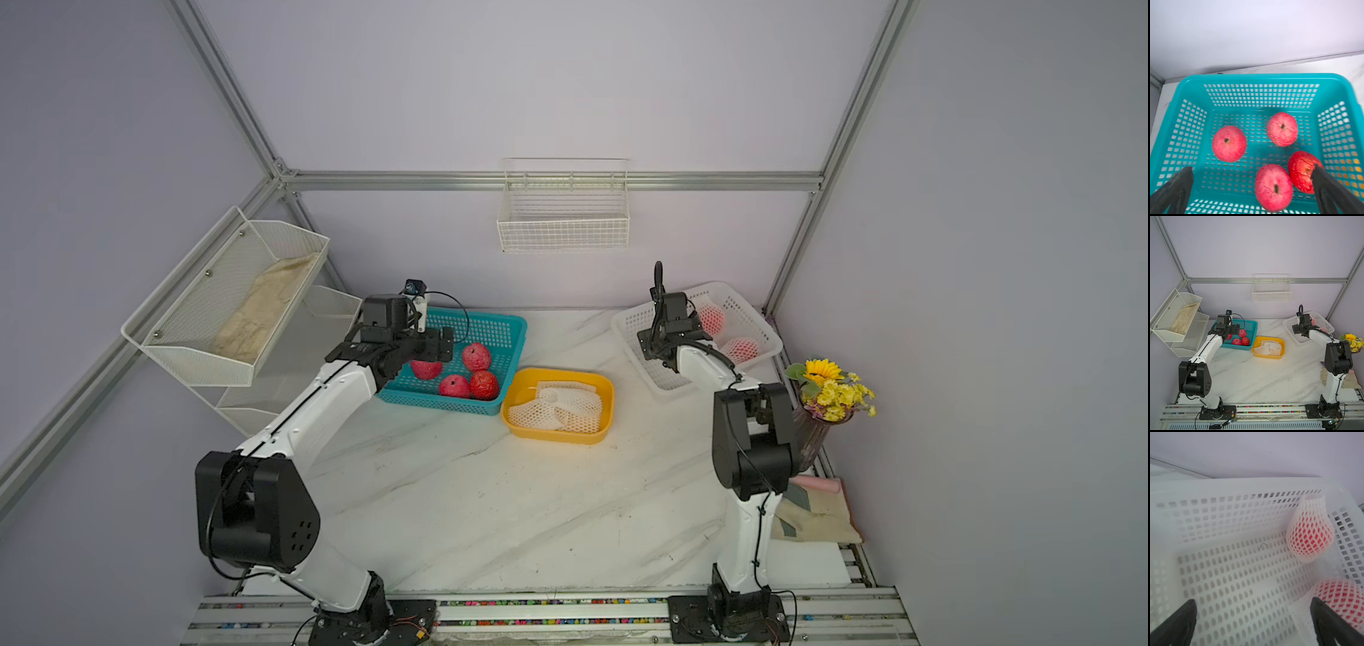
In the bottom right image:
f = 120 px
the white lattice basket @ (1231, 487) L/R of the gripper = left
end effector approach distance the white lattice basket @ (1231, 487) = 9 centimetres
